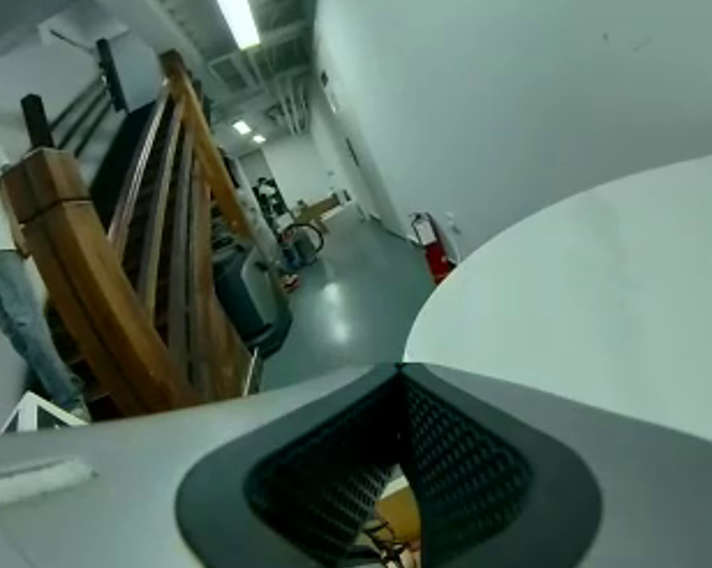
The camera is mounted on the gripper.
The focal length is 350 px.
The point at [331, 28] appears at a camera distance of 1.99 m.
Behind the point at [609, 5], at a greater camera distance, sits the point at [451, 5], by 0.39 m.
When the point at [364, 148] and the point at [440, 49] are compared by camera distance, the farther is the point at [364, 148].
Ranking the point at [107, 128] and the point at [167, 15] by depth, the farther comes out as the point at [107, 128].
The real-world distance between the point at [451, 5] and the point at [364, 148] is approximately 2.12 m.
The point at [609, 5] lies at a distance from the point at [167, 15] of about 2.78 m.
